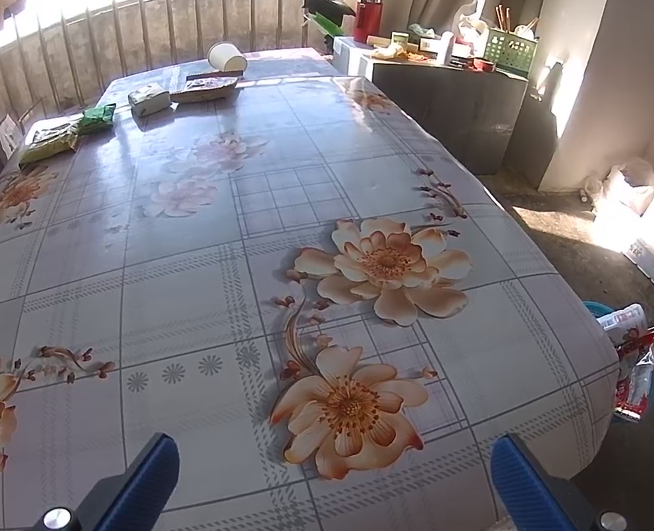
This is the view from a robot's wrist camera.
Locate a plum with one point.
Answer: This image doesn't seem to have a plum in it.
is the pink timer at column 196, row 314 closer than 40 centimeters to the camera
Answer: I can't spot any pink timer.
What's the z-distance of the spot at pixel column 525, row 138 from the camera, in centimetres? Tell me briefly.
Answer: Estimated at 130.9 centimeters.
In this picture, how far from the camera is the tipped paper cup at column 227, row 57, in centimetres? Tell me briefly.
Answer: Depth: 73.7 centimeters.
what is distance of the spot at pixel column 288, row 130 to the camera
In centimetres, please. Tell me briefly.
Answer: 45.4 centimeters, roughly.
